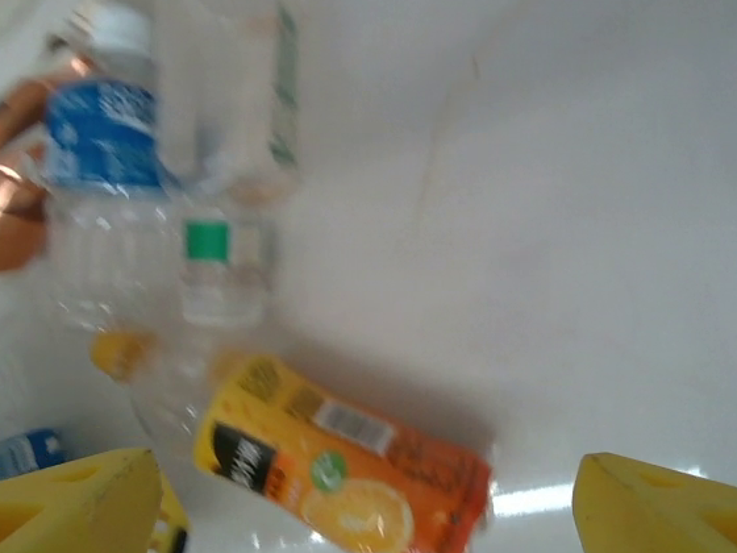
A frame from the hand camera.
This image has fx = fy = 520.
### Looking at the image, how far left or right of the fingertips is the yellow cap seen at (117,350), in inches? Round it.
5 left

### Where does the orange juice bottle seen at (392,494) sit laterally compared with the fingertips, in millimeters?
11 right

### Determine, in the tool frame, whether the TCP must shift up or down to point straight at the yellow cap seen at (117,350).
down

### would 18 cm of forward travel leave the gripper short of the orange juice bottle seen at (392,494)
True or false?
False

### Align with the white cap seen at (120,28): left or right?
left

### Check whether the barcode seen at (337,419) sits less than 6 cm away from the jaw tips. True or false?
False

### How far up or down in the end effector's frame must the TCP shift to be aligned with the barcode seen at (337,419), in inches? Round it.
3 down

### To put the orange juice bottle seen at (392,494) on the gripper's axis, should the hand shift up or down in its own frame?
down

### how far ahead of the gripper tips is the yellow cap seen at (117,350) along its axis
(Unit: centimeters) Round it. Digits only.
15

